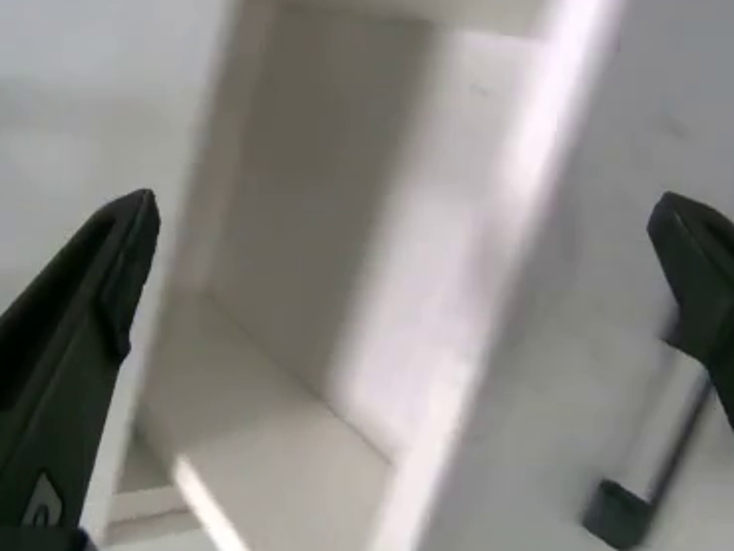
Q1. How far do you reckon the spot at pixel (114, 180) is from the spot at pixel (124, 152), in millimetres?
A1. 14

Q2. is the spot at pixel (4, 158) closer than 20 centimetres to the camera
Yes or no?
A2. no

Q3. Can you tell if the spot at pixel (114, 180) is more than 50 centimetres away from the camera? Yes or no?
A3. no

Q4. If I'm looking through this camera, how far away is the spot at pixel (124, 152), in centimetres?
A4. 29.2

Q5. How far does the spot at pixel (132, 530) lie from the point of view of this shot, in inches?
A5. 14.7

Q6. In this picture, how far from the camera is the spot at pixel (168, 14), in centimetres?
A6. 28.0

